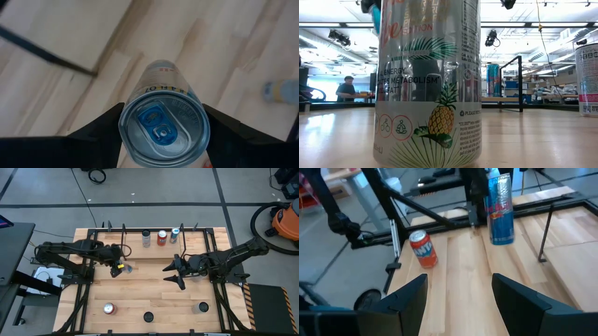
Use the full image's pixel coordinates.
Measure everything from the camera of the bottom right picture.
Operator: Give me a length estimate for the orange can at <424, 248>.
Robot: Judging from the image, the orange can at <424, 248> is about 13.2 centimetres long.
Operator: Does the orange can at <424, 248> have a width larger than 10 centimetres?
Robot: No.
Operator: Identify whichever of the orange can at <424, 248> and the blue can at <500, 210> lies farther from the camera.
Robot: Out of the orange can at <424, 248> and the blue can at <500, 210>, the one further from the camera is the orange can.
